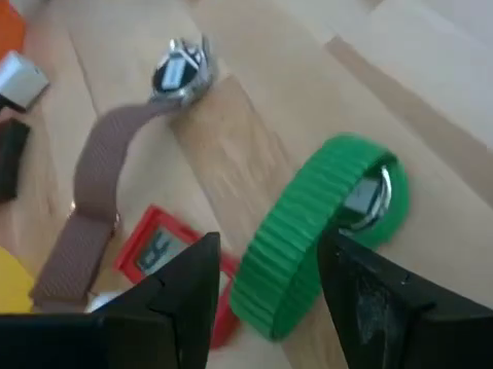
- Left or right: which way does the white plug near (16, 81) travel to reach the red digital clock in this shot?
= right
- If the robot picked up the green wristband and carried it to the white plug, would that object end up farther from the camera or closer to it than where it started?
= farther
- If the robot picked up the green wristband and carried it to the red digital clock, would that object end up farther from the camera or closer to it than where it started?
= farther
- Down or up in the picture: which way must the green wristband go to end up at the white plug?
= up
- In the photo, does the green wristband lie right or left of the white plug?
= right
